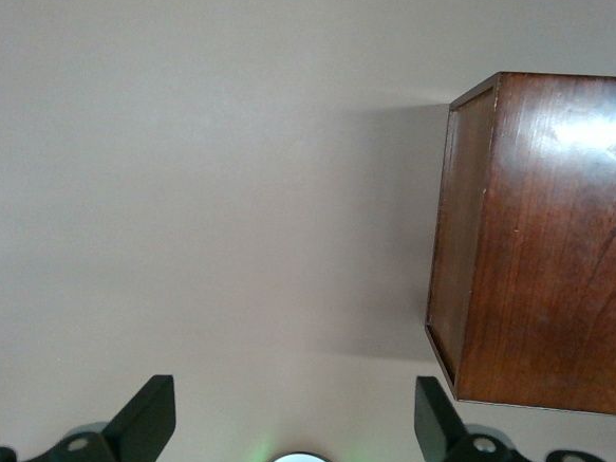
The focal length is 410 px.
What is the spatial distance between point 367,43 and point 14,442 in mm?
942

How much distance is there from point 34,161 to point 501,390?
761mm

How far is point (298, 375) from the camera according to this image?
0.686 meters

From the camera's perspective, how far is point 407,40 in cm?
58.8

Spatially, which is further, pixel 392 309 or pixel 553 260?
pixel 392 309

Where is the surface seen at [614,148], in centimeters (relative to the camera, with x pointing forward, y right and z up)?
(38.3, 29.4, 7.9)

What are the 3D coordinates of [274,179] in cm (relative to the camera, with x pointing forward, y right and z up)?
(64.1, -5.2, 8.0)

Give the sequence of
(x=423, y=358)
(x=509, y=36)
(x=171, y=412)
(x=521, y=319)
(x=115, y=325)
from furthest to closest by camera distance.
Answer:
(x=115, y=325) > (x=423, y=358) > (x=509, y=36) > (x=521, y=319) > (x=171, y=412)

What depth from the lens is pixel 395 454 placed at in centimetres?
68.7

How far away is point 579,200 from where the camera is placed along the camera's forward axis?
394mm

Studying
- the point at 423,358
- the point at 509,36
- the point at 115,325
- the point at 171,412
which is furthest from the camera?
the point at 115,325

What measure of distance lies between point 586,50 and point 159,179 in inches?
25.88

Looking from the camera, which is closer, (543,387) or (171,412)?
(171,412)

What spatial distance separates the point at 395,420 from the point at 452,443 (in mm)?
634

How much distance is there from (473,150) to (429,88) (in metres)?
0.182

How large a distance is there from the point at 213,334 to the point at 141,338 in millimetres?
131

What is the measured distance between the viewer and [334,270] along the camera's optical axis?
652mm

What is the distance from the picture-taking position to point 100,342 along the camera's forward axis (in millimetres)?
719

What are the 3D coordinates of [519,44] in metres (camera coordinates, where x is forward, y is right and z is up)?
(0.572, 0.298, 0.262)

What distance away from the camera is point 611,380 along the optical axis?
416 millimetres

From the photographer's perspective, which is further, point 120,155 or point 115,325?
point 115,325

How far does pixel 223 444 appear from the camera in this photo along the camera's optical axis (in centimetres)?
72.4

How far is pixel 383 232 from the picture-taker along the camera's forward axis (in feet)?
2.077
